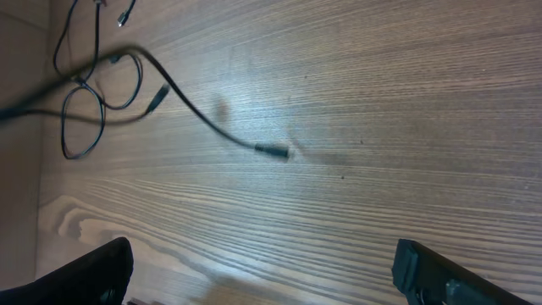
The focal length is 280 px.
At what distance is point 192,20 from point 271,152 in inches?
11.02

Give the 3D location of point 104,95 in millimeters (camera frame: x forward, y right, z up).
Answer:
(594, -356, 124)

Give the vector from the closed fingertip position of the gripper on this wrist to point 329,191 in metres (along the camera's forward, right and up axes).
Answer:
(0.248, 0.077, -0.015)

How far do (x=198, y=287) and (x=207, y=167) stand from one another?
0.194 m

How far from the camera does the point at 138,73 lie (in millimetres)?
540

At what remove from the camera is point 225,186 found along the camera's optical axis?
422mm

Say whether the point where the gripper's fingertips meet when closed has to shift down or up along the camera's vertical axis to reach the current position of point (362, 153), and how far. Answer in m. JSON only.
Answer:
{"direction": "up", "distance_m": 0.033}

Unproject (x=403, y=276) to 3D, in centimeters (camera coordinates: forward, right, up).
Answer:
(9.2, 4.6, -4.2)

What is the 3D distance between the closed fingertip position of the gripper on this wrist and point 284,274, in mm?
302

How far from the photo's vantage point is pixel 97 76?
61.1 cm

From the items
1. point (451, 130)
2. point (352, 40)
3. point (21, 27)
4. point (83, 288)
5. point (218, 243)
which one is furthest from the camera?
point (21, 27)

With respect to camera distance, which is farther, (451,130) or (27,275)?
(27,275)

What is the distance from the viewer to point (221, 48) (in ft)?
1.442

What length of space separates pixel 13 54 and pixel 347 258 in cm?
89.9

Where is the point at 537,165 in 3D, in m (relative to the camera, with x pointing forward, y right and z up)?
(0.250, 0.247, -0.012)

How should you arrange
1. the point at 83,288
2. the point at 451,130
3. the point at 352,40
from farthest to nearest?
the point at 352,40 → the point at 451,130 → the point at 83,288

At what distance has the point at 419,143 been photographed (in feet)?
0.976

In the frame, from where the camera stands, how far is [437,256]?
0.256ft

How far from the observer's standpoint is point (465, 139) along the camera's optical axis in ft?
0.910

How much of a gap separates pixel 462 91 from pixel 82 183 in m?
0.722

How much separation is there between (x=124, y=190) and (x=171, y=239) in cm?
15.8

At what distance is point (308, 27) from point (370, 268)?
312 millimetres

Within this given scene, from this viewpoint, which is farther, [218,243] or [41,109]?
[41,109]

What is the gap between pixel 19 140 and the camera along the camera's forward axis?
0.694m

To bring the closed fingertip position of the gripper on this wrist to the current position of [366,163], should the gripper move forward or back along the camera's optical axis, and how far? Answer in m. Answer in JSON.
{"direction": "forward", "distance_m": 0.229}

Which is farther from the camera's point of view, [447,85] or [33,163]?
[33,163]

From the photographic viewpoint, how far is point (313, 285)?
0.347m
